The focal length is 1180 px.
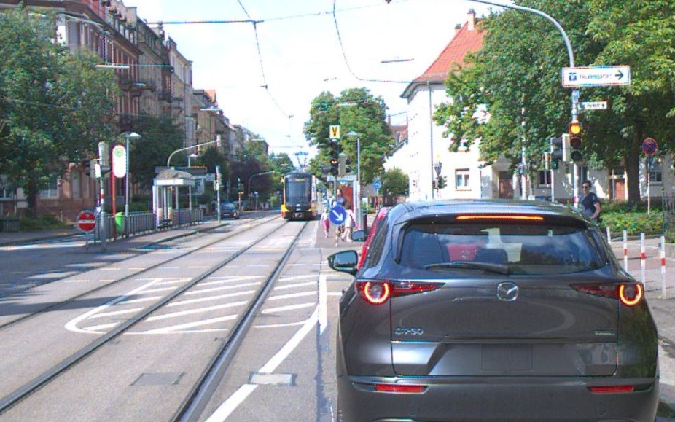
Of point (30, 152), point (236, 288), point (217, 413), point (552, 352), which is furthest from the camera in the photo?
point (30, 152)

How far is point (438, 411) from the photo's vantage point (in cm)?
593

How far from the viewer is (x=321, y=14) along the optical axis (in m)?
29.3

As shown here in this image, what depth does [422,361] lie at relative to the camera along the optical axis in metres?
5.96

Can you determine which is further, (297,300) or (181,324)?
(297,300)

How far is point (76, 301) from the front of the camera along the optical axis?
19438 mm

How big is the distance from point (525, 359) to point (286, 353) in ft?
20.3

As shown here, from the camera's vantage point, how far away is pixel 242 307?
17.0 m

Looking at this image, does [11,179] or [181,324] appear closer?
[181,324]

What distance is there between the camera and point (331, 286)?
69.2 feet

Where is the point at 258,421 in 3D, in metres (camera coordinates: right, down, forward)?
(-0.55, 1.40, 8.27)

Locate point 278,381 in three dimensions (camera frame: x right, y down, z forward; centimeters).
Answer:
(-50, 140, 1022)

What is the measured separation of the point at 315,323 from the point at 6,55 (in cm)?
5422

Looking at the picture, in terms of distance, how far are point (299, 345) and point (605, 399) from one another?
23.5 ft

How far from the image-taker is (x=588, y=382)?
5.90m

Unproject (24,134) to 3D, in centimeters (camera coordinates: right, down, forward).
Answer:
(-1615, -378, 6255)

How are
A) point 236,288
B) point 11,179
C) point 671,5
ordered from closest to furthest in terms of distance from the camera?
point 236,288
point 671,5
point 11,179

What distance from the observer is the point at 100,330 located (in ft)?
47.5

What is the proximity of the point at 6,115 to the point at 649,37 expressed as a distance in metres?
35.2

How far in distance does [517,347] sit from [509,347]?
0.04 meters

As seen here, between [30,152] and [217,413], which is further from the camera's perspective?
[30,152]

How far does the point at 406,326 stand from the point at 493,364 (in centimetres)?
49

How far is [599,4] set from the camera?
35509 millimetres
